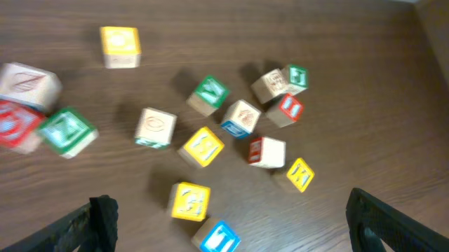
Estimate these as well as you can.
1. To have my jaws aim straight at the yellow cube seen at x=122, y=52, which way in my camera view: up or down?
Up
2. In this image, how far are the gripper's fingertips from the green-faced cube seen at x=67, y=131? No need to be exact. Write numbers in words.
Six inches
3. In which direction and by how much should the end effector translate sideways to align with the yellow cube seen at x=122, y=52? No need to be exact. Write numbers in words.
Left four inches
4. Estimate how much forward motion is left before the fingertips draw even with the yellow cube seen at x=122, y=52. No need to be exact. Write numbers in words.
Six inches
